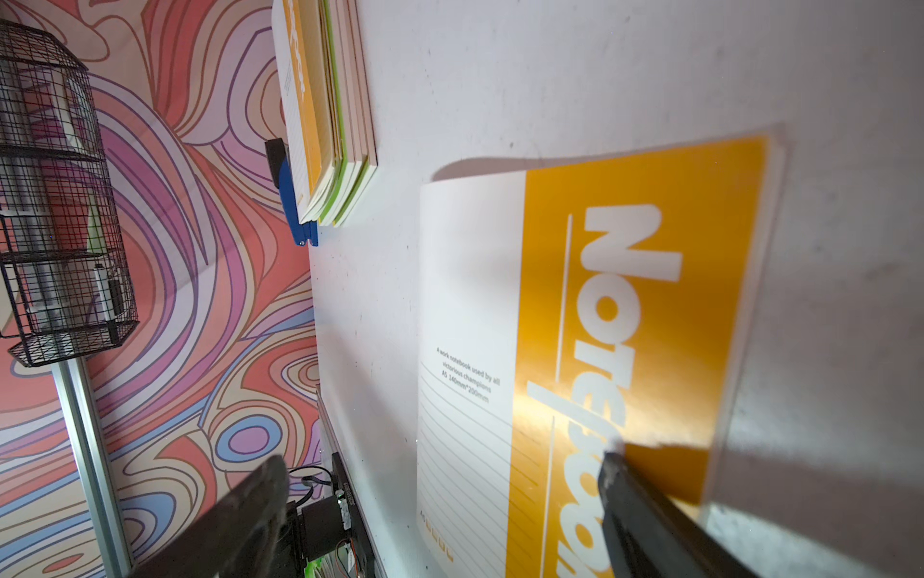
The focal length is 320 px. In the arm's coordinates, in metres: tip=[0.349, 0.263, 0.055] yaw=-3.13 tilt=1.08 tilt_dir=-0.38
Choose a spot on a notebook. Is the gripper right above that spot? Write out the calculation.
Notebook: at (592, 268)
Going straight down, the gripper lands at: (556, 432)
Gap right in the picture ≈ 0.013 m
Gap up in the picture ≈ 0.057 m
Picture right, in the arm's axes = (cos(yaw), sin(yaw)) = (cos(-3.13), sin(-3.13)) = (-1.000, -0.012)
Picture up, in the arm's axes = (-sin(yaw), cos(yaw)) = (0.012, -1.000)
Move = gap right × picture right + gap up × picture up = 0.013 × (-1.000, -0.012) + 0.057 × (0.012, -1.000) = (-0.012, -0.057) m
New position = tip + move = (0.349, 0.263) + (-0.012, -0.057) = (0.337, 0.206) m
Distance to move = √((-0.012)² + (-0.057)²) = 0.058 m
Lined up (within 0.02 m)? 0.058 ≥ 0.02, so no
